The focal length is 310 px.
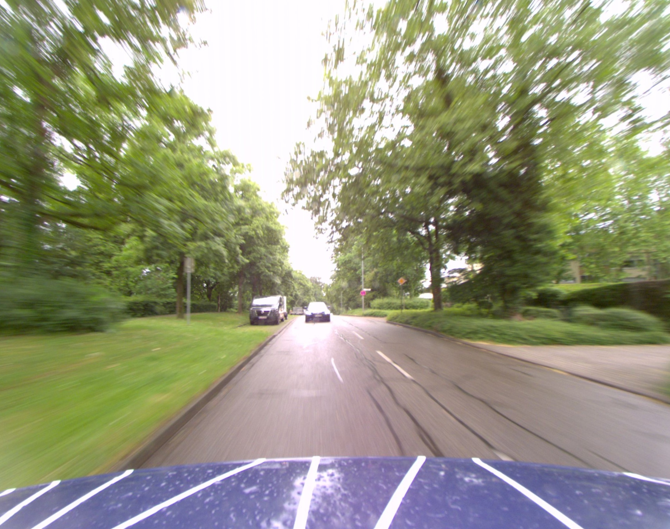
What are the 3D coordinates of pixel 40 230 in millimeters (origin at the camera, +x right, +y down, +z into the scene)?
(-7541, -855, 7685)

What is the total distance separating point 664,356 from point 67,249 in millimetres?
23550

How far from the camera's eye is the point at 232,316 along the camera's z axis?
23.6 metres

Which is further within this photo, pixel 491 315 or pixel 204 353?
pixel 491 315

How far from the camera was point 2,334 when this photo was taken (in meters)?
6.16

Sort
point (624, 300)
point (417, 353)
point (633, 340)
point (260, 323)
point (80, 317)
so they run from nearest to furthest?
point (80, 317) < point (417, 353) < point (633, 340) < point (624, 300) < point (260, 323)

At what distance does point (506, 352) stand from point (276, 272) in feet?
63.6

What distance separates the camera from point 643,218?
3216 centimetres

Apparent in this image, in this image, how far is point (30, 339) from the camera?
20.3ft

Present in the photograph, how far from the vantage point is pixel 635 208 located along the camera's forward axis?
32742 mm

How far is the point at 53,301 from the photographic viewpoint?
21.7ft

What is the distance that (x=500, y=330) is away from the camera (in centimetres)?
1126

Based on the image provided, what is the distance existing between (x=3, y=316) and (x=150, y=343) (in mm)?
2869

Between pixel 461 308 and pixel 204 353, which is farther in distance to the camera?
pixel 461 308

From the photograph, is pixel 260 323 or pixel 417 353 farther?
pixel 260 323

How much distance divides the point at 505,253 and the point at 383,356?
26.7 feet

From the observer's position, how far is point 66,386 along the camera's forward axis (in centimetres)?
428

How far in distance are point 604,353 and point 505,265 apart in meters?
4.84

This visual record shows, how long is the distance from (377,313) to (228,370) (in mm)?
29048

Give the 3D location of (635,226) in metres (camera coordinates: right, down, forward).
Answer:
(30.37, -3.61, 34.25)

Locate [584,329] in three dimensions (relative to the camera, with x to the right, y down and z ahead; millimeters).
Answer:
(8623, 2305, 11178)

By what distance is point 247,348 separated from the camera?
9.17m

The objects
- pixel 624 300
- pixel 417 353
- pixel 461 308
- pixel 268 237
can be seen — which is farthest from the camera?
pixel 268 237
